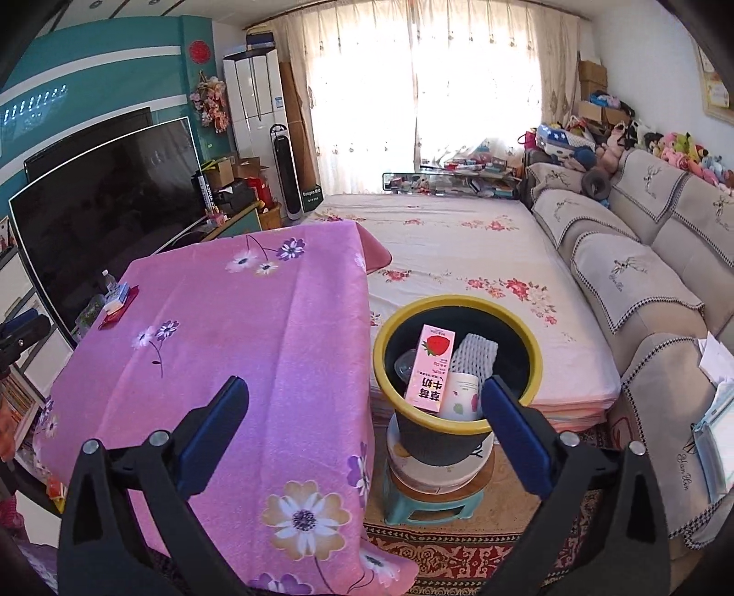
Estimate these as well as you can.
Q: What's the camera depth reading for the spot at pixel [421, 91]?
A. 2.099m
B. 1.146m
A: A
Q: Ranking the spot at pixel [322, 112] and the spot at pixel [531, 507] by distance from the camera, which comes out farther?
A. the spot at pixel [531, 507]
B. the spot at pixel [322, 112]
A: B
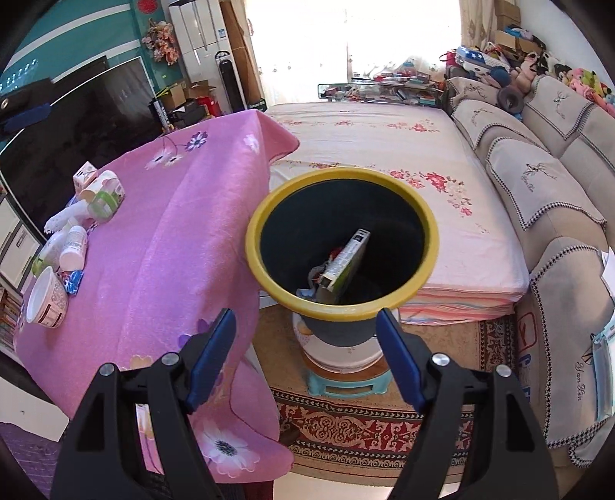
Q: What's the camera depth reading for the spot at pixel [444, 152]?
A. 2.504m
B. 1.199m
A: B
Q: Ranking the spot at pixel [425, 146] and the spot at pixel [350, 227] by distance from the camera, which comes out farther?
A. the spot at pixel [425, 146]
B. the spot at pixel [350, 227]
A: A
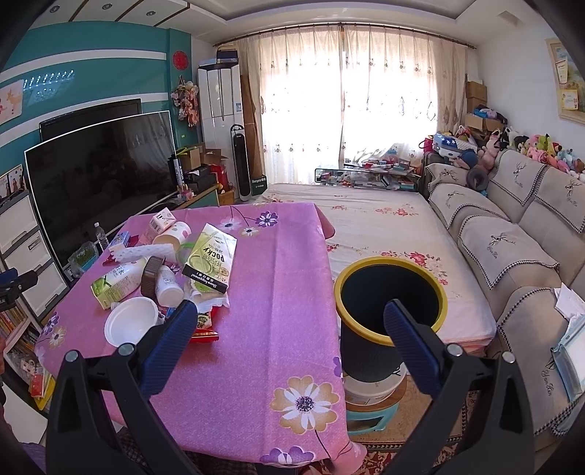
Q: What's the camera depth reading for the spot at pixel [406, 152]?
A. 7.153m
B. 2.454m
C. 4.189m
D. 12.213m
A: B
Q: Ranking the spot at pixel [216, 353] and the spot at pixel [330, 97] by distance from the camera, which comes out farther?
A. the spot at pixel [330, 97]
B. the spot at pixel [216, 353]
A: A
